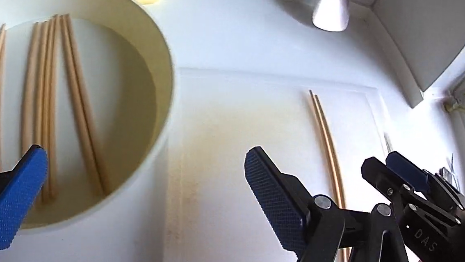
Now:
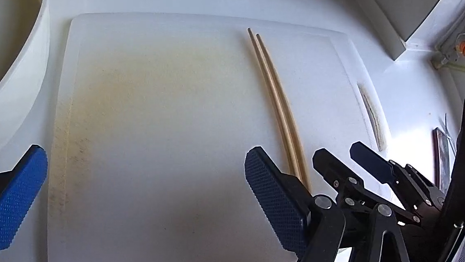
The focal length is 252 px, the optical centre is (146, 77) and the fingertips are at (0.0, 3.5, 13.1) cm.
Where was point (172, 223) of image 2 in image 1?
[257, 247]
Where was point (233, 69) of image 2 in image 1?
[299, 123]
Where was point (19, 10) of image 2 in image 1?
[117, 56]
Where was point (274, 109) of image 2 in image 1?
[326, 155]
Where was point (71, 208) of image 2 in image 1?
[184, 242]
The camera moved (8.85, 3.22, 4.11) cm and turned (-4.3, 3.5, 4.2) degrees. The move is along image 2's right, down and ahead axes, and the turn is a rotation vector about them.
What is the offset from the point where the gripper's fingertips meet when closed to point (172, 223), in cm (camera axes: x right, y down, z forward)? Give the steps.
In image 1: (257, 247)
Lens distortion: too large to triangulate
Depth ≈ 16.1 cm
Right of the camera ≈ 1.9 cm
Down from the camera ≈ 10.6 cm
Offset = (right, down, depth) - fingertips = (1.9, 10.6, 16.1) - (0.0, 3.5, 13.1) = (1.9, 7.1, 3.0) cm
Is that point where the fingertips would close? no
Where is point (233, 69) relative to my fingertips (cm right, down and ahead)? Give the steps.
In image 1: (299, 123)
Lens distortion: too large to triangulate
Depth ≈ 23.7 cm
Right of the camera ≈ 8.5 cm
Down from the camera ≈ -0.8 cm
Offset = (right, down, depth) - fingertips = (8.5, -0.8, 23.7) - (0.0, 3.5, 13.1) = (8.5, -4.3, 10.6) cm
Is that point where the fingertips would close? no
